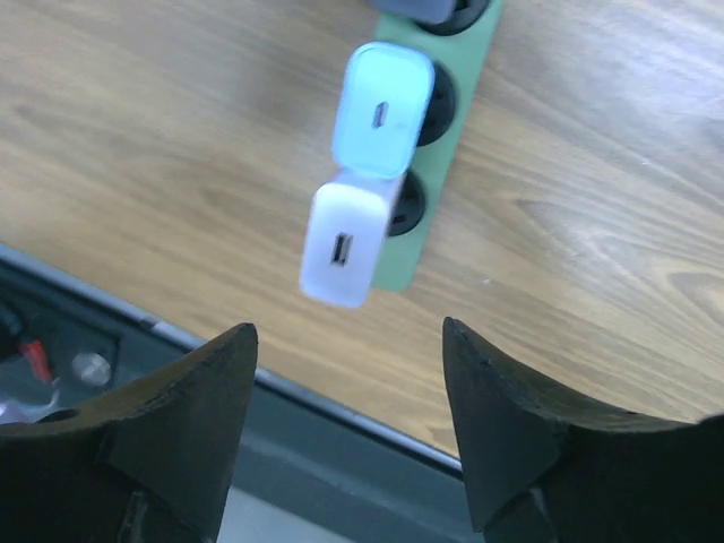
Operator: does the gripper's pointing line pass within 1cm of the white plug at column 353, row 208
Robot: no
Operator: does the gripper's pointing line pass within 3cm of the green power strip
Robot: no
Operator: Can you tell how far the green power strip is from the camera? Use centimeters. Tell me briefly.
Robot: 18.0cm.
